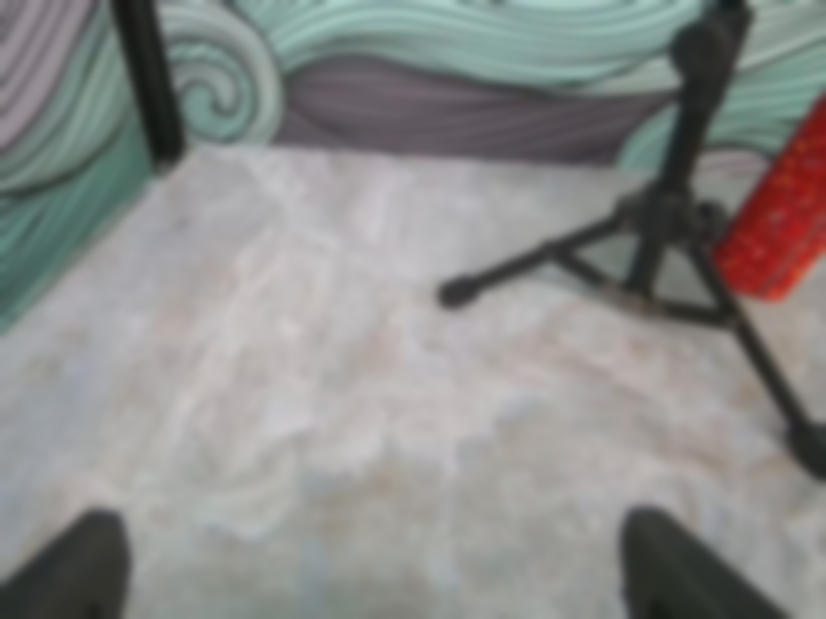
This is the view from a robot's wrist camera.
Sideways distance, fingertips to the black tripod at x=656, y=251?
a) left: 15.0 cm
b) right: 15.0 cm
b)
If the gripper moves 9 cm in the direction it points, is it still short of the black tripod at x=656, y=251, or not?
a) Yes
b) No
a)
